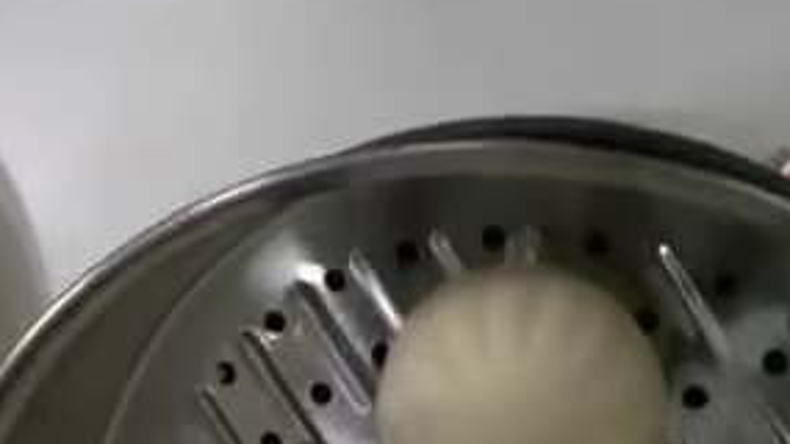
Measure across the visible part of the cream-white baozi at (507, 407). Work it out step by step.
Real size ≈ 7.7 cm
Endpoints: (378, 407), (669, 407)
Size in pixels = 669 − 378 = 291 px
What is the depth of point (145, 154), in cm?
42.4
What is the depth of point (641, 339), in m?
0.23
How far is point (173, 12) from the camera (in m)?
0.41
